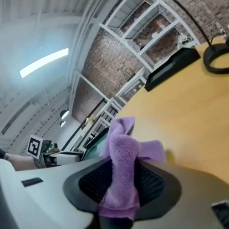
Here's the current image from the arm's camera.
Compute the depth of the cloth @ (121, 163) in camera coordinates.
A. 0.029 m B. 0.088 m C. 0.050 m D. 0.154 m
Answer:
B
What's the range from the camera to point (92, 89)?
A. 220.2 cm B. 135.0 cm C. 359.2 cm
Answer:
C
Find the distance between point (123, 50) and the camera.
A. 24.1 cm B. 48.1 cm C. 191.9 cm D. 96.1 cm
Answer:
C
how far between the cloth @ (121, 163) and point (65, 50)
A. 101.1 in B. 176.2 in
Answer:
A
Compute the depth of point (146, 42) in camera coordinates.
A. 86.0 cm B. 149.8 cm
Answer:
B
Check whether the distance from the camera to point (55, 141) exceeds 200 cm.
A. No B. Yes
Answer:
B
